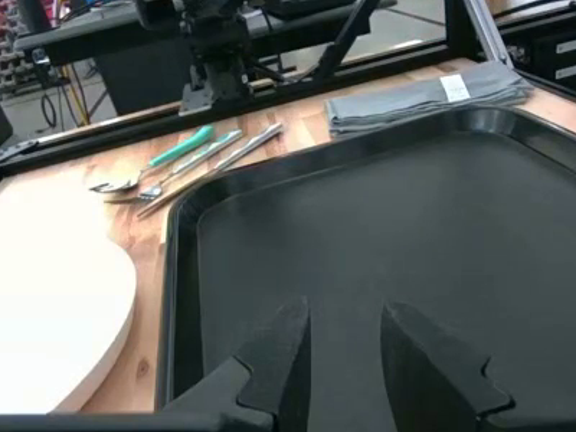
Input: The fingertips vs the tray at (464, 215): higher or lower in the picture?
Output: lower
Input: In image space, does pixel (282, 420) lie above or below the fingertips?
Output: below
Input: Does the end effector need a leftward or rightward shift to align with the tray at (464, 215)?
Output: right
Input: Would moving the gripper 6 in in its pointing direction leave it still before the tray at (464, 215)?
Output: yes
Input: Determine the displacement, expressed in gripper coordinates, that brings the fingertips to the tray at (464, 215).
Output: 4.9 in to the right / 2.4 in down / 11.1 in forward
